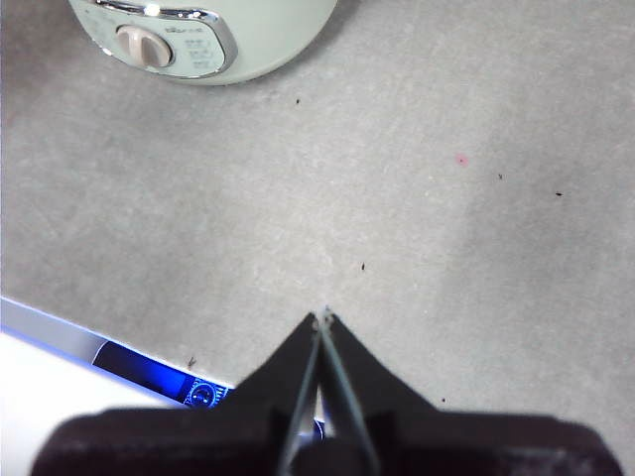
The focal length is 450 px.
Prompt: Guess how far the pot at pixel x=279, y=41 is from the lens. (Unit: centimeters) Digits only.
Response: 36.8

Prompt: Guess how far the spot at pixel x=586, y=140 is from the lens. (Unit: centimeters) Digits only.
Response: 41.2

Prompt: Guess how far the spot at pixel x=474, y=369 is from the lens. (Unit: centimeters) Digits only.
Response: 37.3

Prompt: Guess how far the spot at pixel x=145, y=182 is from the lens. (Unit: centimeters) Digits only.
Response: 40.6

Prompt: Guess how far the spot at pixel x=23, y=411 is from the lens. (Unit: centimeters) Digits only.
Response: 36.7

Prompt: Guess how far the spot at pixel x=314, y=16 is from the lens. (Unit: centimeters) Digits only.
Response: 37.9

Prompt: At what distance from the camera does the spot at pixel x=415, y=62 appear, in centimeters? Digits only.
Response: 42.9

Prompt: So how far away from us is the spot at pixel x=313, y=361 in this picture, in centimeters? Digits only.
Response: 10.1

